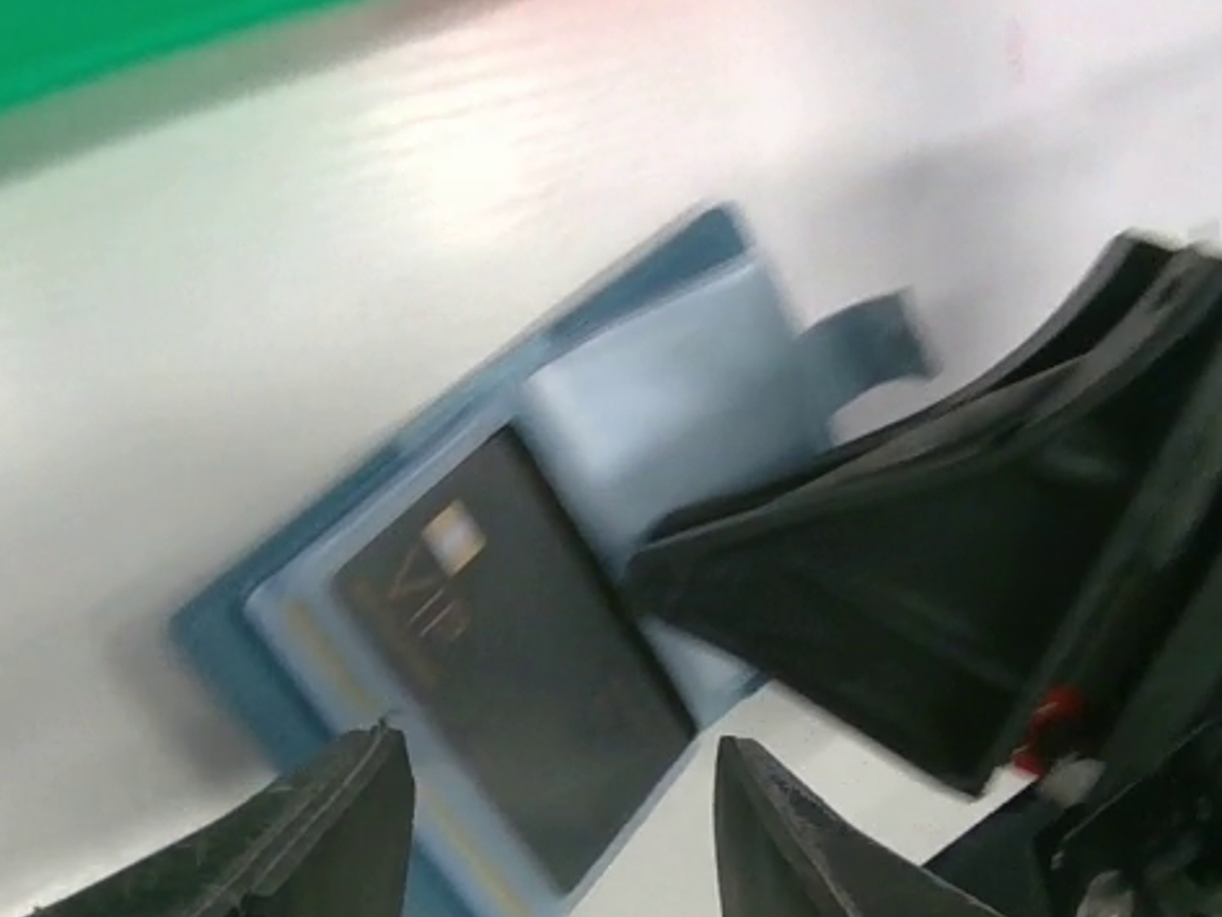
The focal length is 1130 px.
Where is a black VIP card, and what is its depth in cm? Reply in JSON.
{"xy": [475, 589], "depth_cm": 22.1}
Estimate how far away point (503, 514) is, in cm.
22.4
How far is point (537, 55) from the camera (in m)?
0.23
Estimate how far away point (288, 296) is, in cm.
21.0
